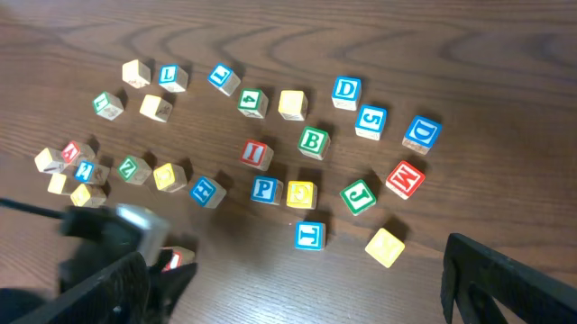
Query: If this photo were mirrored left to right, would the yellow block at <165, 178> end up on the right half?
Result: Yes
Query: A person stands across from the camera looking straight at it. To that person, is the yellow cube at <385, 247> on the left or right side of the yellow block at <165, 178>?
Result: Left
